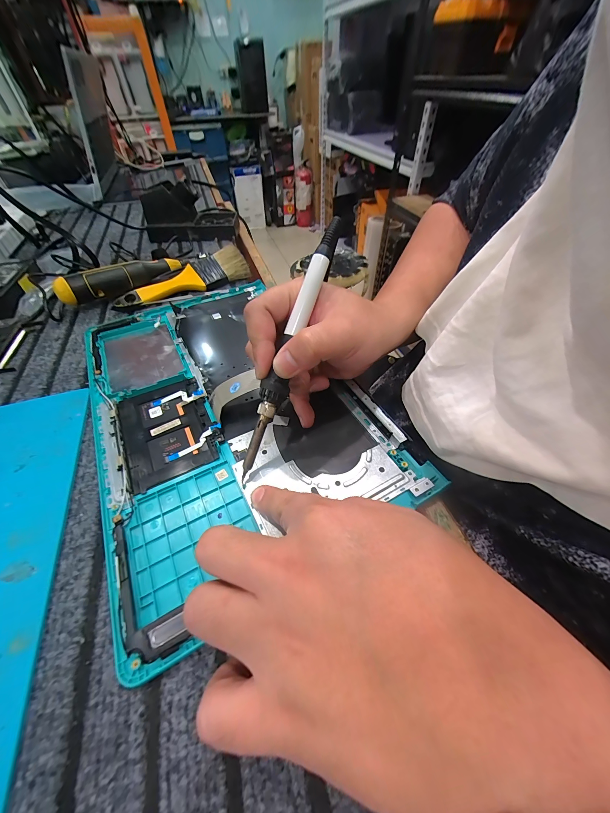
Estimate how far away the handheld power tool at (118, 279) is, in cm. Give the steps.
Edge pixels: (54, 293), (185, 264)
Actual size across the line of sight ≈ 18.9 cm
Size in the image = √((185 - 54)² + (293 - 264)²) = 134 px
Focal length ≈ 290 px
Depth = focal length × actual size / size in the image = 290 × 18.9 / 134 = 40.9 cm
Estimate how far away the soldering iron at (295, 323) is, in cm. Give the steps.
Edge pixels: (329, 224), (244, 483)
Actual size across the line of sight ≈ 20.0 cm
Size in the image = √((329 - 244)² + (483 - 224)²) = 273 px
Depth = focal length × actual size / size in the image = 290 × 20.0 / 273 = 21.2 cm
